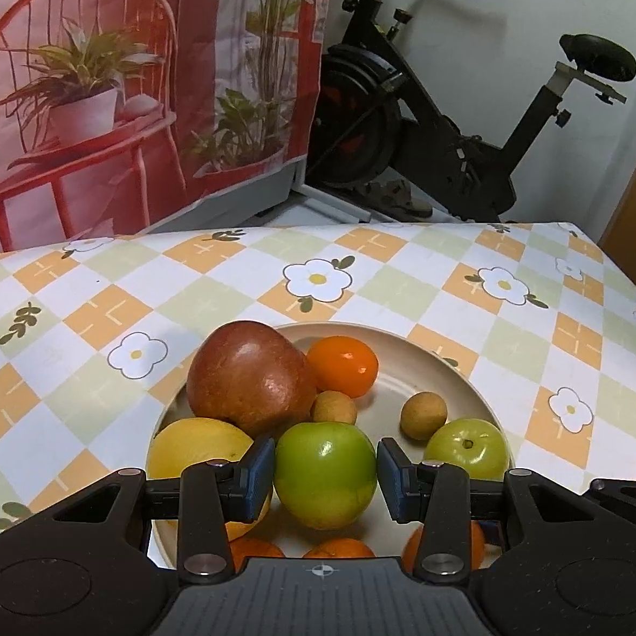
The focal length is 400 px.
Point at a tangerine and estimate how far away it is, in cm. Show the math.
Location: (343, 366)
Edges: (336, 391), (348, 336)
Size in the image = √((348 - 336)² + (391 - 336)²) = 56 px
Real size ≈ 3.4 cm
Distance from the camera = focal length · real size / size in the image = 400 · 3.4 / 56 = 24.3 cm
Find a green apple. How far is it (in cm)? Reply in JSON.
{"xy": [467, 449], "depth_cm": 18.8}
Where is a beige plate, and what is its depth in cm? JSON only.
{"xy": [400, 370], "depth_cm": 25.9}
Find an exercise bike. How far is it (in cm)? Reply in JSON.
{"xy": [439, 120], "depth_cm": 90.2}
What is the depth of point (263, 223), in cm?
121.0
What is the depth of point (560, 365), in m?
0.293
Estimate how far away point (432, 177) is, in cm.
111.6
